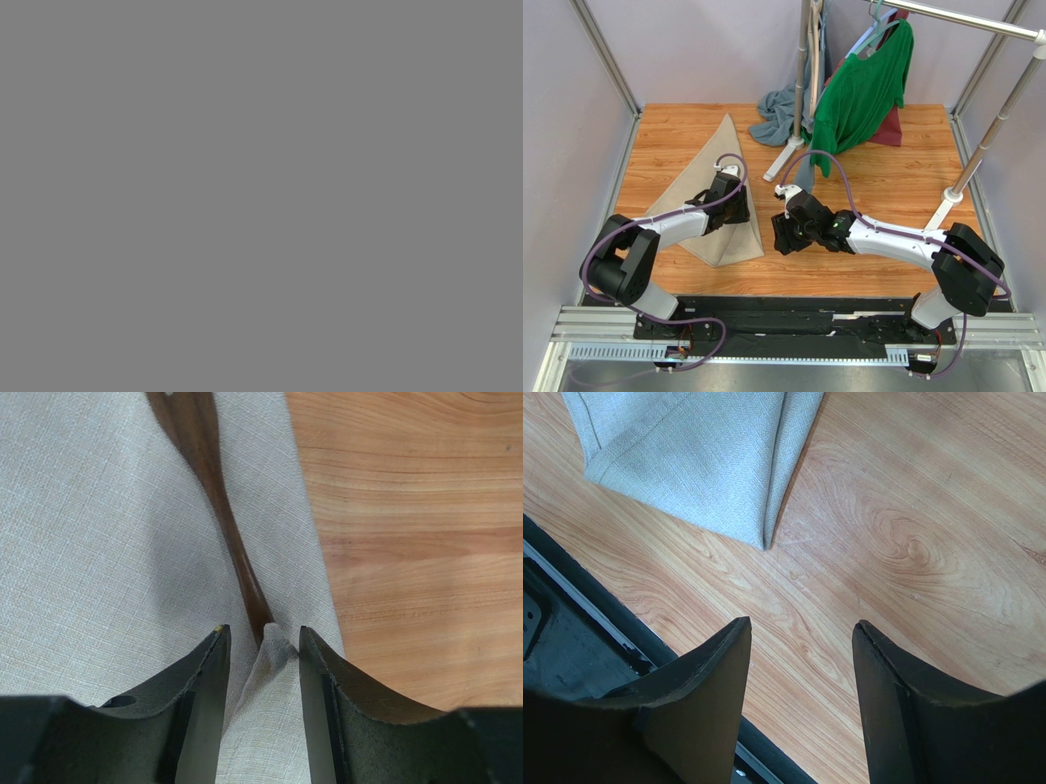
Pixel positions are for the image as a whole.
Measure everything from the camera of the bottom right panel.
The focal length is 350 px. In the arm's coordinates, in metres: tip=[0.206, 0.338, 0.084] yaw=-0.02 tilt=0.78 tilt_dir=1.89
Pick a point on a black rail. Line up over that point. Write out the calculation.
Black rail: at (580, 564)
Where the gripper would land: (836, 596)
Error right in the picture: about -0.207 m
Error up in the picture: about 0.016 m
Picture right, in the arm's axes = (cos(yaw), sin(yaw)) = (cos(-0.02), sin(-0.02)) = (1.000, -0.020)
Picture up, in the arm's axes = (-sin(yaw), cos(yaw)) = (0.020, 1.000)
Move = error right * picture right + error up * picture up = -0.207 * (1.000, -0.020) + 0.016 * (0.020, 1.000) = (-0.207, 0.020) m
Target = tip + move = (0.206, 0.338) + (-0.207, 0.020) = (-0.001, 0.358) m
Distance to move = sqrt((-0.207)^2 + 0.020^2) = 0.208 m
Lined up before the move (within 0.02 m)? 0.208 >= 0.02, so no
